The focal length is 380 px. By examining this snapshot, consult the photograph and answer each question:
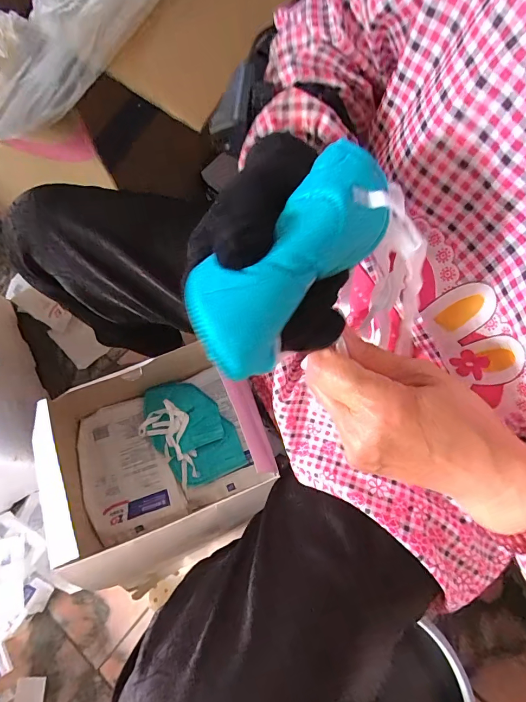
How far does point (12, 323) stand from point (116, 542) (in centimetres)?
53.6

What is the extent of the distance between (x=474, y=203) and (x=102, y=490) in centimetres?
55.1

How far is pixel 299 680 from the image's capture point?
27.9cm

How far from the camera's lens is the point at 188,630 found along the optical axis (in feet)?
0.965

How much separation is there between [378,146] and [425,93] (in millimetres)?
57

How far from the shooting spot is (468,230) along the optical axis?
0.239m

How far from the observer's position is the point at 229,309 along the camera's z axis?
0.168 meters

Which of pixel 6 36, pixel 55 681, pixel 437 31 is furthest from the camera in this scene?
pixel 55 681

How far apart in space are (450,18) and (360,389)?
0.693ft

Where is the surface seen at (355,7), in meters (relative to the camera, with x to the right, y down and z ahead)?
(0.067, -0.247, 0.275)

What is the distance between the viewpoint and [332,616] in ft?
0.985

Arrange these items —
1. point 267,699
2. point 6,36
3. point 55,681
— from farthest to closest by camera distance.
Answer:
1. point 55,681
2. point 6,36
3. point 267,699

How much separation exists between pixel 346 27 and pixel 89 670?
949 mm

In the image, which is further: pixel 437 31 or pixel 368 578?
pixel 368 578

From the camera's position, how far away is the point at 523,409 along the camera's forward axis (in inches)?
9.40

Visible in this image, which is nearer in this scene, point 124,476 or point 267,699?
point 267,699

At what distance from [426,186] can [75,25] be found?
15.07 inches

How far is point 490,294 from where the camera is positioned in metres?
0.243

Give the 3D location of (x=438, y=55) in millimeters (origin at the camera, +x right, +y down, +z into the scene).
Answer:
(103, -174, 225)

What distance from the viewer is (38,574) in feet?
2.251

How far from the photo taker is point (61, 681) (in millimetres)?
660

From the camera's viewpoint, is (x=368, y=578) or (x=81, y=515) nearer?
(x=368, y=578)

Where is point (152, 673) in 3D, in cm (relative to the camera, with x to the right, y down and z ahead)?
(-8.0, 23.2, 27.6)
